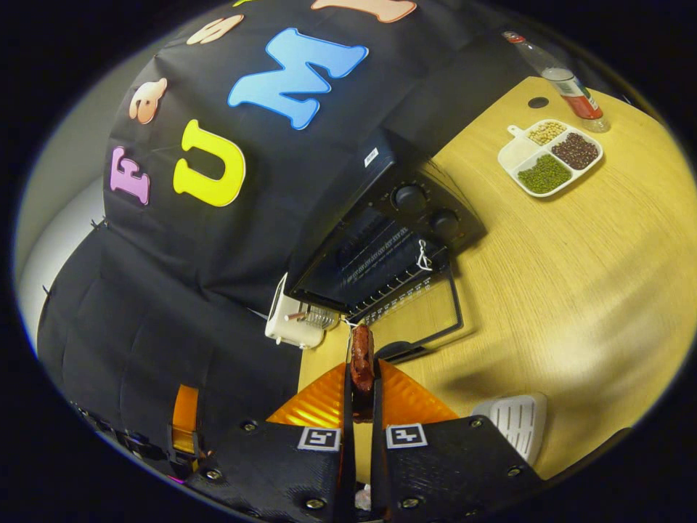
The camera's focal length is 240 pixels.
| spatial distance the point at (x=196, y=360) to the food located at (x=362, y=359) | 134.6cm. |
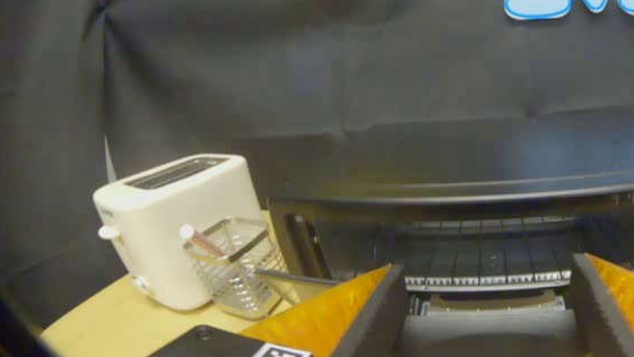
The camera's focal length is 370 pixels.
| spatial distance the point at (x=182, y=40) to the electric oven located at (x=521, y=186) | 76.1cm. |
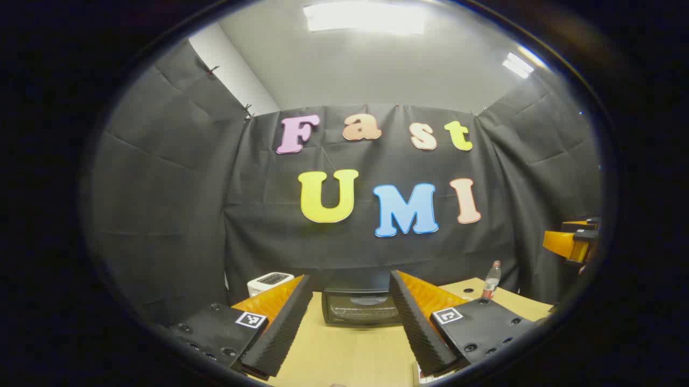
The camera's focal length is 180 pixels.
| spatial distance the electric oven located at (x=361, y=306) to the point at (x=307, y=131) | 124.5cm. |
